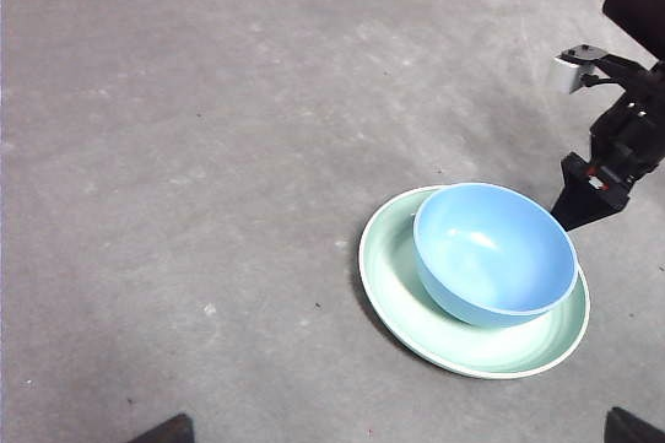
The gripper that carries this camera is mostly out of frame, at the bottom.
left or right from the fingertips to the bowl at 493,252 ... right
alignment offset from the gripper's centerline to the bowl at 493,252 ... 0.082 metres right; 0.070 metres down
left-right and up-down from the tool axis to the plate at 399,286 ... 0.003 metres left; 0.086 metres down
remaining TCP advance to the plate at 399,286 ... 0.330 metres
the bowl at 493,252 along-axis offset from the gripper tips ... 0.378 metres
